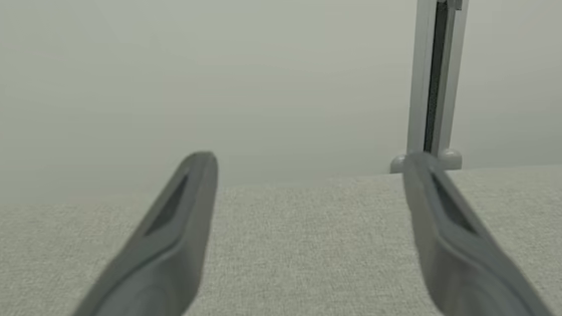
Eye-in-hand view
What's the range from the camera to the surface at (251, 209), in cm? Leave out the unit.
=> 43.1
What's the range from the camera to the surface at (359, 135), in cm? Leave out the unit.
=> 81.6
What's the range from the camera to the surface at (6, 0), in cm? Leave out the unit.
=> 70.5
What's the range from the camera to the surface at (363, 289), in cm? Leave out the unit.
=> 31.5
